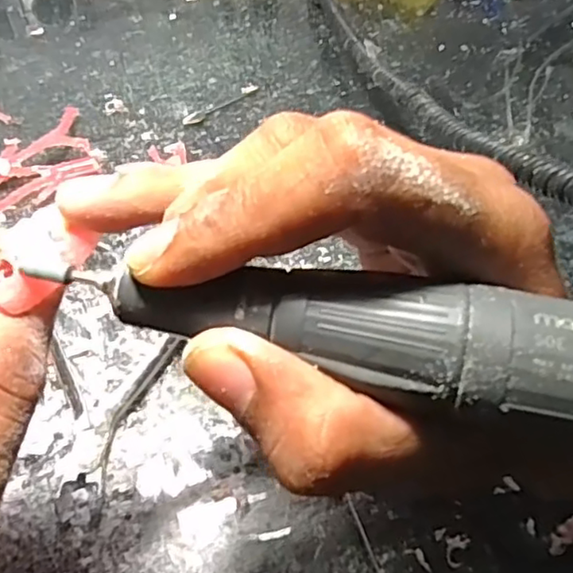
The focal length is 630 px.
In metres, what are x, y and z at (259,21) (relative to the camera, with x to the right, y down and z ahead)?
(-0.018, -0.181, 0.409)

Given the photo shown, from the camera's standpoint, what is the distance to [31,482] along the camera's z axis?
0.244 meters

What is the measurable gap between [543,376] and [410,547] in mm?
142

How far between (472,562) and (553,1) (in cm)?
38.6

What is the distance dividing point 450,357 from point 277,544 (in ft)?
0.473

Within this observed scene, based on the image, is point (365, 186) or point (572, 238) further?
point (572, 238)

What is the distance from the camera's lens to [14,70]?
0.371m

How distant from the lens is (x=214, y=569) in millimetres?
230

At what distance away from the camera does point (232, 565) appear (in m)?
0.231

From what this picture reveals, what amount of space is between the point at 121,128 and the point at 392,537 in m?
0.246

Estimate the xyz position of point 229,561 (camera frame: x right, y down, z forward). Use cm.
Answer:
(-1.9, 9.3, 23.2)

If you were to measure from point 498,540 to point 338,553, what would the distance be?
5.7 cm

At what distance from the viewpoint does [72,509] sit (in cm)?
23.6

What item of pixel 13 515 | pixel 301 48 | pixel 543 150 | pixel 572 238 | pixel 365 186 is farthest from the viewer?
pixel 301 48

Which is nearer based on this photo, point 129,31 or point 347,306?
point 347,306

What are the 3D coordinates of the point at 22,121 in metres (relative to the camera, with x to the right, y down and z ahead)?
(-0.148, -0.094, 0.348)

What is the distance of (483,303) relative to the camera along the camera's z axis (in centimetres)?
12.0

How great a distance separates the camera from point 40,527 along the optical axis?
236 millimetres

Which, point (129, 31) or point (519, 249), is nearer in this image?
point (519, 249)

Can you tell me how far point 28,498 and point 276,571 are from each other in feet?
0.304

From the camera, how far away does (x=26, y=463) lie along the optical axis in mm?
247

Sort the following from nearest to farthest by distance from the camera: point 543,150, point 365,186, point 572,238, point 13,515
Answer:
point 365,186 → point 13,515 → point 572,238 → point 543,150

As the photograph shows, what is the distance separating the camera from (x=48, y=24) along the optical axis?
39.9cm
